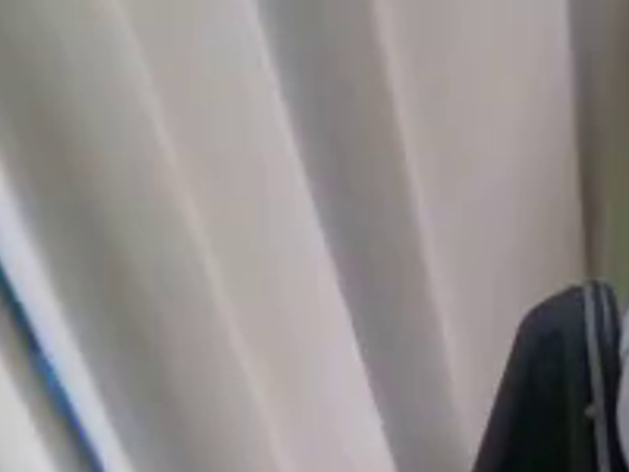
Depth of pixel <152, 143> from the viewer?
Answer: about 63.7 centimeters
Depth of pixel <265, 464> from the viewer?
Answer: about 76.7 centimeters
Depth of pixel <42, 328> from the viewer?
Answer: about 65.0 centimeters
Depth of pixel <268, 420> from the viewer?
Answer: about 74.0 centimeters
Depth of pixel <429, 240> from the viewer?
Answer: about 70.6 centimeters
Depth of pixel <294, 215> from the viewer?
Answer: about 65.3 centimeters
